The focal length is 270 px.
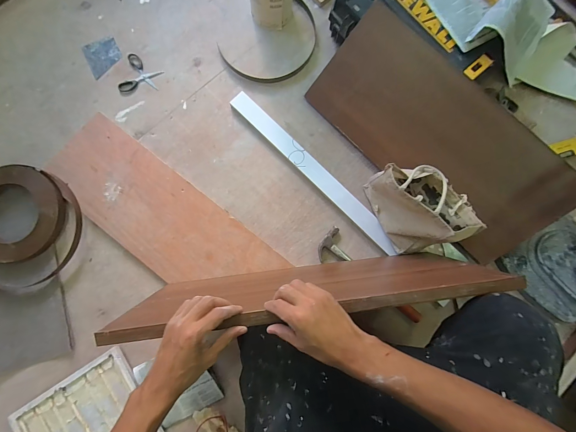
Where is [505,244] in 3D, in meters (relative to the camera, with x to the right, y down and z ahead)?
(0.585, 0.078, 0.730)

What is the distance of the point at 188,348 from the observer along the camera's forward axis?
0.367m

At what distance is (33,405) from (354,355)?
2.693ft

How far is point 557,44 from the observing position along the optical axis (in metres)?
0.858

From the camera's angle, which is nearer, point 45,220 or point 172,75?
point 45,220

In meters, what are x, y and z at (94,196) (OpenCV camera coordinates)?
(-0.518, -0.051, 0.729)

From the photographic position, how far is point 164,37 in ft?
2.727

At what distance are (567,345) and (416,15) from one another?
97.7 cm

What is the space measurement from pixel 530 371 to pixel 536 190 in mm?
488

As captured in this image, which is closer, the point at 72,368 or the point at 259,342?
the point at 259,342

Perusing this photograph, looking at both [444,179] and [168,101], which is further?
[168,101]

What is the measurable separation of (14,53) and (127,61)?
0.331 meters

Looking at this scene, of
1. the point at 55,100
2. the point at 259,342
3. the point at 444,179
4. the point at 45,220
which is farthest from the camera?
the point at 55,100

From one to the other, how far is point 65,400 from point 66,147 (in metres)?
0.652

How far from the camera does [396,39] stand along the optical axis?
0.639 metres

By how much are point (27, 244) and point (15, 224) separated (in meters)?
0.076

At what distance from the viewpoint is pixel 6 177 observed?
706 mm

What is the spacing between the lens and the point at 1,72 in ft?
2.622

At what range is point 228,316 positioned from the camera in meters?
0.402

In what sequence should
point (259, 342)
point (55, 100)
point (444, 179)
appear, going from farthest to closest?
point (55, 100), point (444, 179), point (259, 342)

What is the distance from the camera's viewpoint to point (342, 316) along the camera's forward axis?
387 millimetres

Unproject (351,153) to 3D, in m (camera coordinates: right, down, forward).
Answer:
(0.185, -0.182, 0.792)

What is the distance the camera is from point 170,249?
0.727 meters
